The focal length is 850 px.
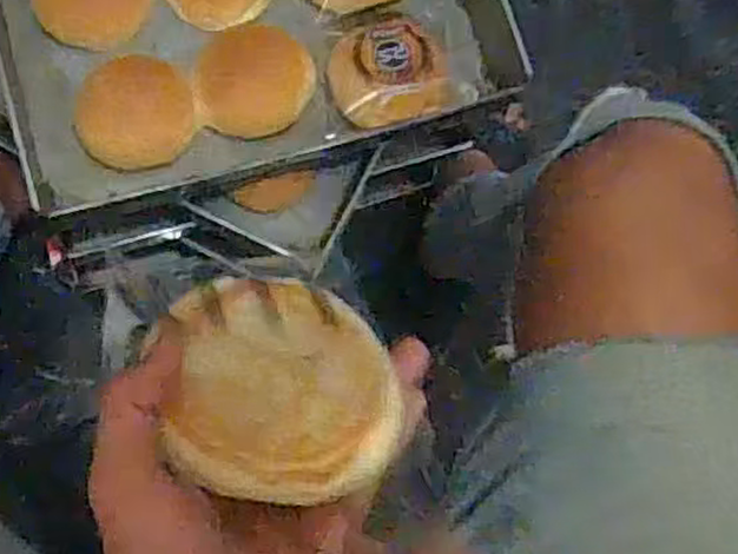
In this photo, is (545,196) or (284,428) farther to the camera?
(545,196)

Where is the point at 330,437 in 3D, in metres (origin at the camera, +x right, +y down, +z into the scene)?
(-0.015, 0.059, 0.314)

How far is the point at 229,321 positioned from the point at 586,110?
0.881 feet

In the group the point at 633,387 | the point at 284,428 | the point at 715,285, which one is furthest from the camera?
the point at 715,285

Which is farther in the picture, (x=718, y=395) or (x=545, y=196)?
(x=545, y=196)

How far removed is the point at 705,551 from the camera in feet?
1.38

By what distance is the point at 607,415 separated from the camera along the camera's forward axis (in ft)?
1.42

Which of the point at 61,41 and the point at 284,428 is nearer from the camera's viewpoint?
the point at 284,428

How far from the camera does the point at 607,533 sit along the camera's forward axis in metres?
0.42

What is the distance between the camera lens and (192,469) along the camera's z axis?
0.29 meters

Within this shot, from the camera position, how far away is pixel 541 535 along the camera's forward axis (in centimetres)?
43.1

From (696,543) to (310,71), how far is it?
450 millimetres

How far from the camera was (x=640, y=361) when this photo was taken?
43.2cm

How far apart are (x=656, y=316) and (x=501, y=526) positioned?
142 mm

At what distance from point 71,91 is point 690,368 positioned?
1.720 feet

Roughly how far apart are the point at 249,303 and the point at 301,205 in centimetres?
40.0

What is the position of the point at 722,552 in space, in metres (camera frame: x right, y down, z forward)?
(0.156, 0.124, 0.424)

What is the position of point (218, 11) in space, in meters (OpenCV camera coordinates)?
(-0.131, -0.233, 0.720)

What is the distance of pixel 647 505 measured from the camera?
41.9cm

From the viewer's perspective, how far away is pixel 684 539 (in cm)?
41.8

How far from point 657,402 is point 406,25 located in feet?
1.29

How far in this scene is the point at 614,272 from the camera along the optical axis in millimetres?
498

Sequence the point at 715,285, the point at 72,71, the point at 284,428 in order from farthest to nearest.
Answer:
the point at 72,71 > the point at 715,285 > the point at 284,428
